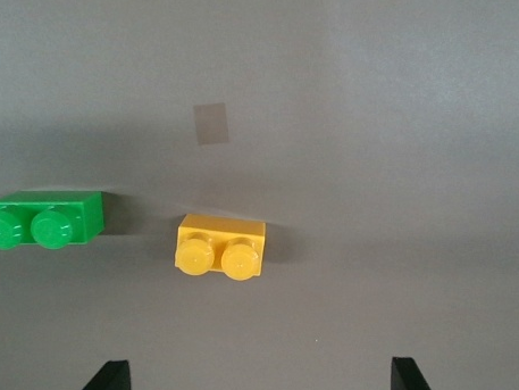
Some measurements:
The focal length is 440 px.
From the end effector fingertips to the yellow block it is 0.159 meters.
Depth aside, aligning with the green brick needs a move of 0.149 meters to the left and 0.040 meters up.
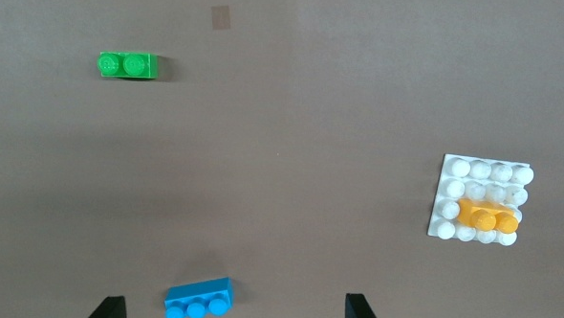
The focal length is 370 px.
From the end effector fingertips to the green brick it is 0.371 meters.
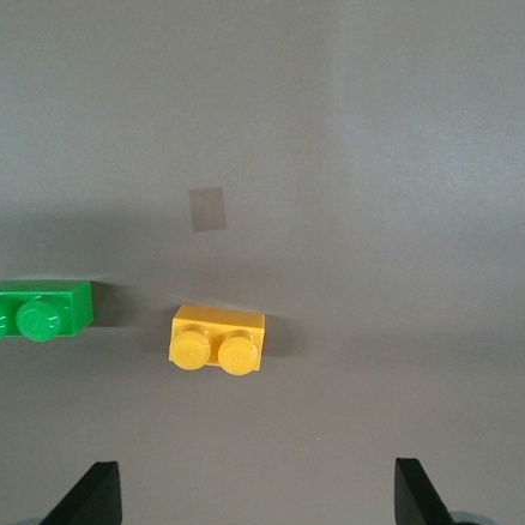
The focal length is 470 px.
From the end effector fingertips to the yellow block it is 0.154 meters.
